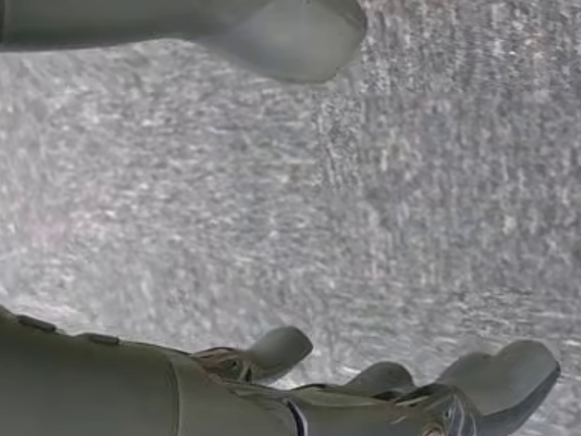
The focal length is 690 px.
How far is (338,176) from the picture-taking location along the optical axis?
56.9cm

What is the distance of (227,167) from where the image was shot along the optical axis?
2.062 ft

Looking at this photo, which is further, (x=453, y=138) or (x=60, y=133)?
(x=60, y=133)

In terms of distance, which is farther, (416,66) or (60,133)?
(60,133)

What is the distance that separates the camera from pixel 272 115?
59.4cm

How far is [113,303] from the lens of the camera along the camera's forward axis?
0.737 meters

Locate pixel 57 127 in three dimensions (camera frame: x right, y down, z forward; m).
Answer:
(-0.235, -0.091, 0.738)

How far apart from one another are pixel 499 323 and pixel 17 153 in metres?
0.544

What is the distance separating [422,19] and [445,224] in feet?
0.507

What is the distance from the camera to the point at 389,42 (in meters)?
0.529

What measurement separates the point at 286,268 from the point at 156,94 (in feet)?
0.670

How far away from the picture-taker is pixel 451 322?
0.533m

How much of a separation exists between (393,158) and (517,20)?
0.137 meters

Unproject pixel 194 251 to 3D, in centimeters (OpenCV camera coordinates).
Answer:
(-8.8, 3.3, 66.5)

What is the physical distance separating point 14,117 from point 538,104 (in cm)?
55.4

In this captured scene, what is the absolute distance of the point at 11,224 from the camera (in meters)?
0.806

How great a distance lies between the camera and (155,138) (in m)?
0.669

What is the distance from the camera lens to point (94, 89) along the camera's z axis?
70.1cm

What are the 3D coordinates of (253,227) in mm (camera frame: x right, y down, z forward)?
(-32, 9, 624)

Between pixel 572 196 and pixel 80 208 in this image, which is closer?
pixel 572 196

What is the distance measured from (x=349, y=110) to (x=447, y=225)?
0.122 meters
